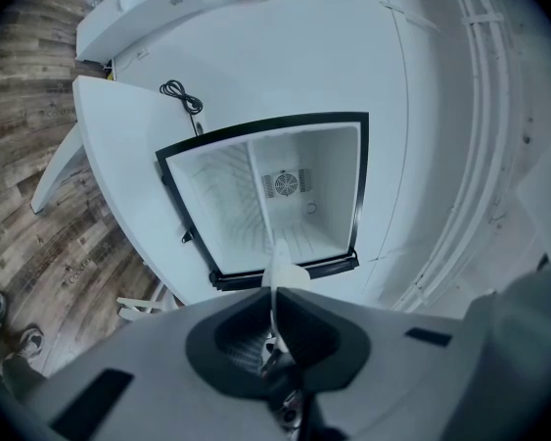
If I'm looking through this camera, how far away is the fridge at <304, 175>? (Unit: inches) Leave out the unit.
20.1
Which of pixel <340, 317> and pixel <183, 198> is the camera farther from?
pixel <183, 198>
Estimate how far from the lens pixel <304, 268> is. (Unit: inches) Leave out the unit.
17.4
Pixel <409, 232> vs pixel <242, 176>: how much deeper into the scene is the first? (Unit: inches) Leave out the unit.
36.2
